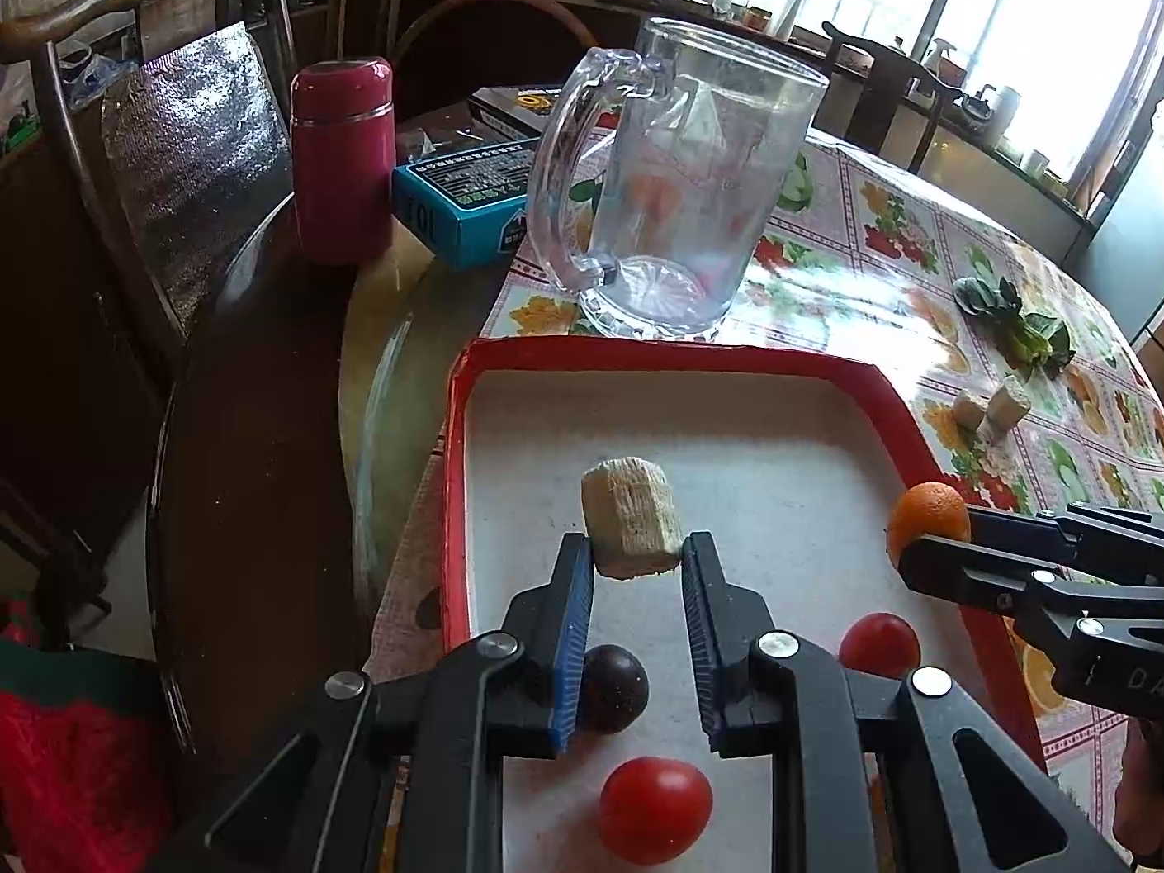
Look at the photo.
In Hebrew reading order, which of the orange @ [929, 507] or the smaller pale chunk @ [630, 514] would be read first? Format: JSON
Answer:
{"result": "the orange"}
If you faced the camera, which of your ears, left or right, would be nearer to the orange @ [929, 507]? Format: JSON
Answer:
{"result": "left"}
